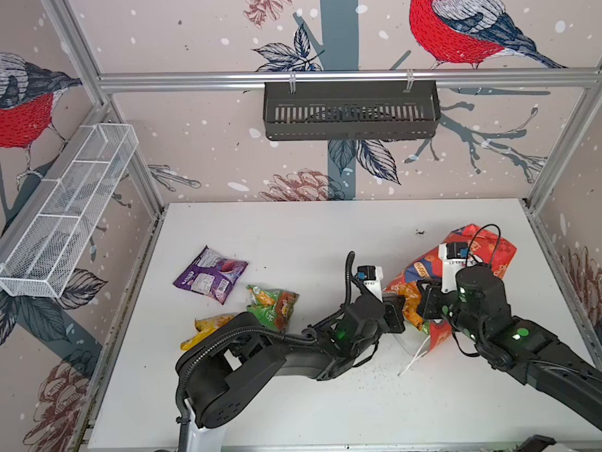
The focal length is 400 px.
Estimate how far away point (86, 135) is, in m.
0.880
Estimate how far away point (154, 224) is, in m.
1.245
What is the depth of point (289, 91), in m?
0.926
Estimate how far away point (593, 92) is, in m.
0.953
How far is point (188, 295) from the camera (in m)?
1.021
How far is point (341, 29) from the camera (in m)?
0.895
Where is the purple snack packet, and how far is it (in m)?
(210, 274), 1.015 m
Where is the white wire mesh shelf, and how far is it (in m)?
(45, 254), 0.720 m
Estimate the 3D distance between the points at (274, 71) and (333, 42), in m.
0.154
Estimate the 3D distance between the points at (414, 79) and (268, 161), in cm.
45.8
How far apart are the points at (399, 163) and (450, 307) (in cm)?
60.0
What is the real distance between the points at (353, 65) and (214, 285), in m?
0.640
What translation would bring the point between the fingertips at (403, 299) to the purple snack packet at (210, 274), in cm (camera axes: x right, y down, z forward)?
-47.0, -4.4, 13.1
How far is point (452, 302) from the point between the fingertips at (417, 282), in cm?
13.2
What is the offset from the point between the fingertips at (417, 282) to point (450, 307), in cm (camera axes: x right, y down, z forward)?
2.6, 3.0, -13.0
